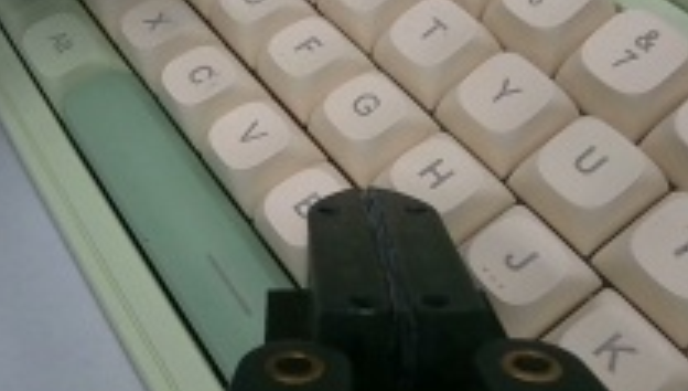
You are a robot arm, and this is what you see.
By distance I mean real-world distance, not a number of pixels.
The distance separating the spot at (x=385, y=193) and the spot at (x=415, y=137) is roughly 0.014 m.
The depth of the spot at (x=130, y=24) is 0.150 m.
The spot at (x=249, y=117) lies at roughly 0.132 m from the camera.
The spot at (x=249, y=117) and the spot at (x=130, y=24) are 0.040 m apart.
